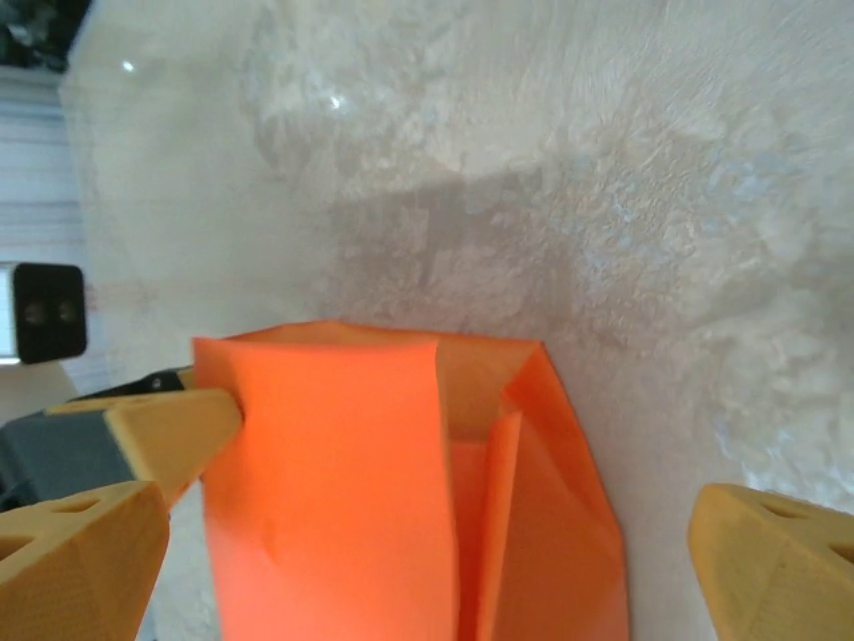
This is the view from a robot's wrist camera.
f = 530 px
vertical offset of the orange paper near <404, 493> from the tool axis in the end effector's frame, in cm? 2.5 cm down.
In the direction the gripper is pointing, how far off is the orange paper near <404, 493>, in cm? 2.8 cm.
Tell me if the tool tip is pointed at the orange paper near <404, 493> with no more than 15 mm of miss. No.
